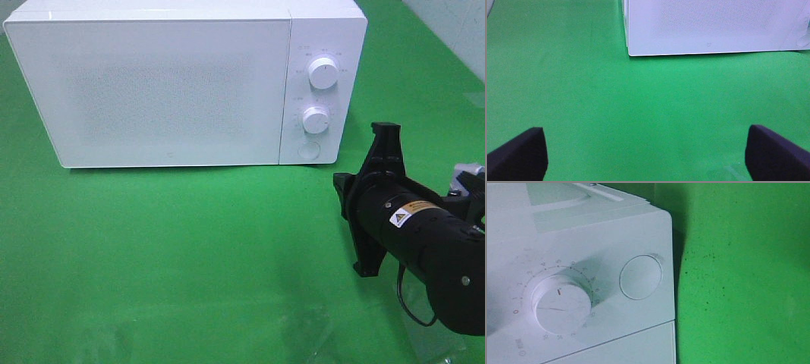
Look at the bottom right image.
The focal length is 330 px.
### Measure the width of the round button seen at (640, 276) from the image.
Approximately 35 mm.

